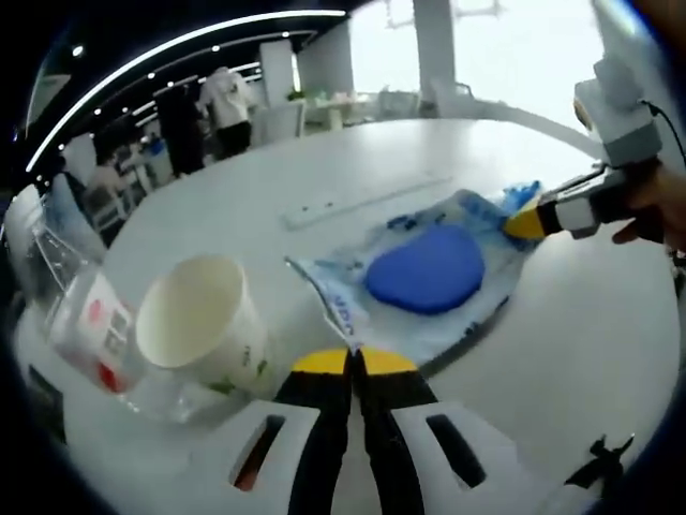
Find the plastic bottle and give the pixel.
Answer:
(76, 323)

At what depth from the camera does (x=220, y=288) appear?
10.3 centimetres

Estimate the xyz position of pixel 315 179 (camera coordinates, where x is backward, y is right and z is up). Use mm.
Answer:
(-384, -64, 127)

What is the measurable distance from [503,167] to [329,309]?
1.636ft

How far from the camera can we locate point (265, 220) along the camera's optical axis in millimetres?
291

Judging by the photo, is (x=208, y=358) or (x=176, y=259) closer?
(x=208, y=358)

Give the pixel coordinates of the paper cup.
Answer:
[203,332]

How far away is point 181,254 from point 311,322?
22.8 centimetres

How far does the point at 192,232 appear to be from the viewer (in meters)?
0.295

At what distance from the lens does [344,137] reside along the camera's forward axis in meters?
0.654

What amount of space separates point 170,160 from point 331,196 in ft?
7.670

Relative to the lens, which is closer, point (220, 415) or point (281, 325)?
point (220, 415)

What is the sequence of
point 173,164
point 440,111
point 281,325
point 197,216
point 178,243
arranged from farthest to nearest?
point 173,164
point 440,111
point 197,216
point 178,243
point 281,325

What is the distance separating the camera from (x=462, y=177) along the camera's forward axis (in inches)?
13.92

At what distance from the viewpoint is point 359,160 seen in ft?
1.470

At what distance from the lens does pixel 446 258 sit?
175 millimetres

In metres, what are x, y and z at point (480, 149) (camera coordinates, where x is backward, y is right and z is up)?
(-0.514, 0.357, 0.283)

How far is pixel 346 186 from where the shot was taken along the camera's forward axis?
1.142ft

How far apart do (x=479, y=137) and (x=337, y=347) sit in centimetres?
83.0
